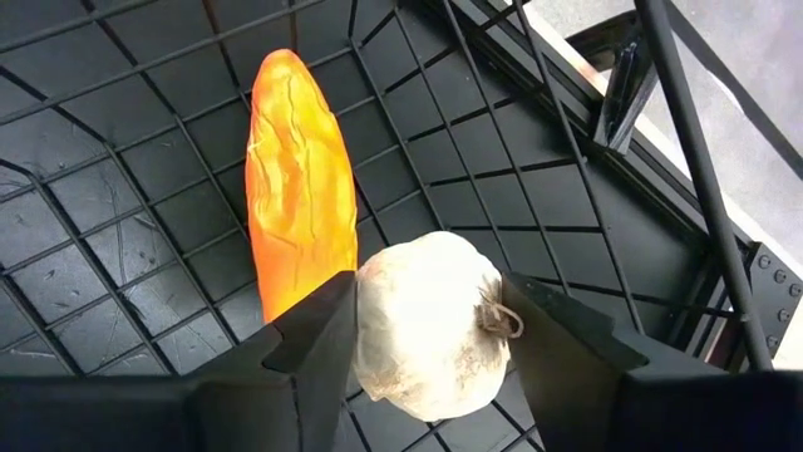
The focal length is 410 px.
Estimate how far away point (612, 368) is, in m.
0.061
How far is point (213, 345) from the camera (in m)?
0.186
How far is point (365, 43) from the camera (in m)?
0.197
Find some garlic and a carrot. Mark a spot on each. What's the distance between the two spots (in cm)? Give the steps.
Garlic: pixel (430, 324), depth ≈ 10.1 cm
Carrot: pixel (295, 195), depth ≈ 15.8 cm
Difference across the image ≈ 6.0 cm
Depth difference = 15.8 - 10.1 = 5.7 cm
Straight-line distance = sqrt(difference across the image^2 + depth difference^2) = sqrt(6.0^2 + 5.7^2) = 8.3 cm
